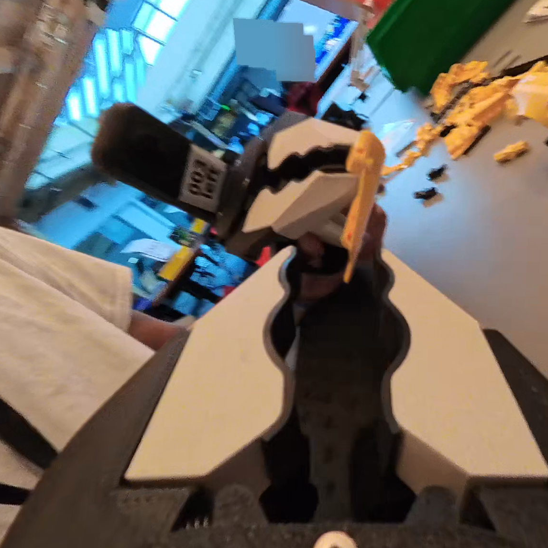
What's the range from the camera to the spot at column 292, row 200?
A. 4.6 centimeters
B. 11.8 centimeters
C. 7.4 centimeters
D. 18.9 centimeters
D
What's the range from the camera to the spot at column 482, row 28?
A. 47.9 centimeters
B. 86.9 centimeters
A
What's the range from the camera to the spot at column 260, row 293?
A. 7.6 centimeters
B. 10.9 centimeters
B
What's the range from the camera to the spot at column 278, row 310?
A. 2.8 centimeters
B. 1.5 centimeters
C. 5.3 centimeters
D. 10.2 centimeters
D
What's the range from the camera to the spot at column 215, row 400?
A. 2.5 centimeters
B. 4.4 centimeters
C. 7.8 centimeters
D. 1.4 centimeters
C
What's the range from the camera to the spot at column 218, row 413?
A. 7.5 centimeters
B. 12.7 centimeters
A
